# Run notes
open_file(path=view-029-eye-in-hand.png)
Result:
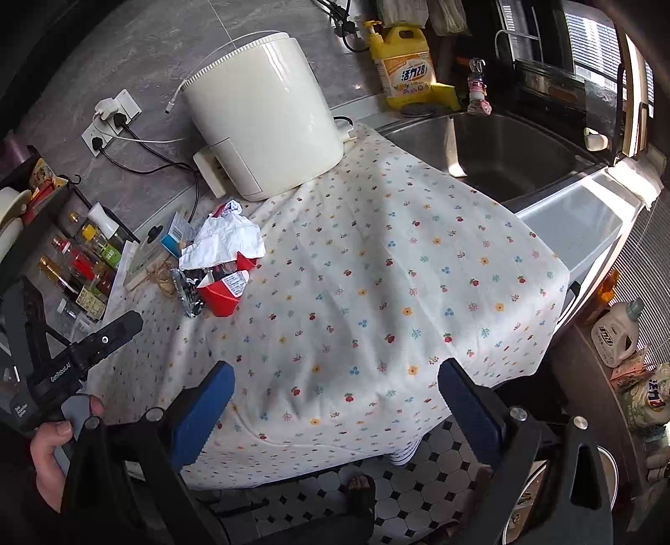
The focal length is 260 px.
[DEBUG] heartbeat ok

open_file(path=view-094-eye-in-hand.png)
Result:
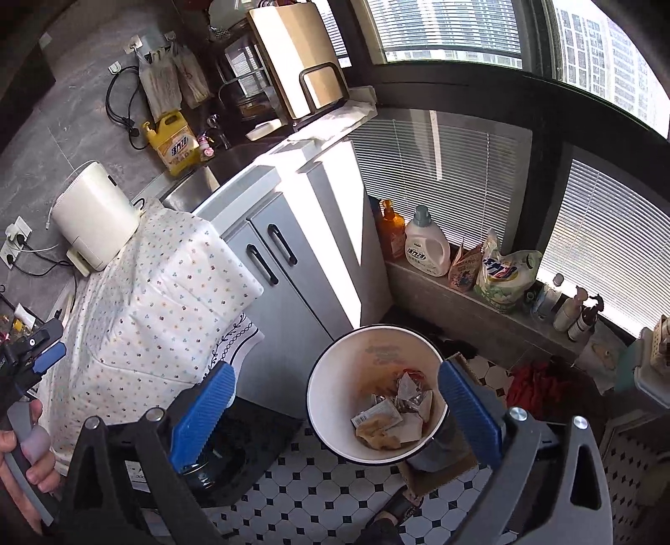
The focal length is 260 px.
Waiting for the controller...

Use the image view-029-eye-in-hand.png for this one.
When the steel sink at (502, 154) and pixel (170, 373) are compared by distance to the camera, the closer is pixel (170, 373).
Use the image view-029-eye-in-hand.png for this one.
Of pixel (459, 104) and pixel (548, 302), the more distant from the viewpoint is pixel (459, 104).
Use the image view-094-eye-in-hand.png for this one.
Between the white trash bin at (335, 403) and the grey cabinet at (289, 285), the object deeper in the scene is the grey cabinet.
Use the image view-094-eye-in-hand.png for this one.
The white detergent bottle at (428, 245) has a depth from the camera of 75.6cm.
